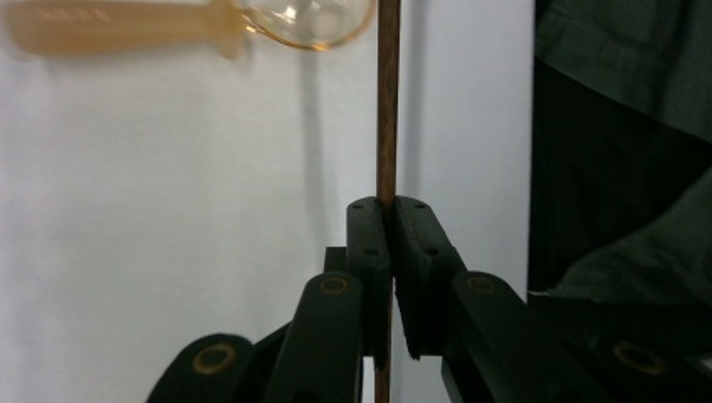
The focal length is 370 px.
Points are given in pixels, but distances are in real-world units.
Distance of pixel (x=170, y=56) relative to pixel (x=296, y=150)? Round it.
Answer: The distance is about 6 centimeters.
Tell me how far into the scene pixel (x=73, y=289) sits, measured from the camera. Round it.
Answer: That's 14 centimeters.
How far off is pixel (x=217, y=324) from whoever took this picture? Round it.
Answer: 15 centimeters or so.
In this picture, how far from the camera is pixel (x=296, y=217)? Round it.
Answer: 14 centimeters or so.
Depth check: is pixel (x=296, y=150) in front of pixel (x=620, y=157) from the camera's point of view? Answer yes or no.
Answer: yes
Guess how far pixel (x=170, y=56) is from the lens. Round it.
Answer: About 14 centimeters.
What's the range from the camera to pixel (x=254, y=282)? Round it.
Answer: Roughly 15 centimeters from the viewpoint.
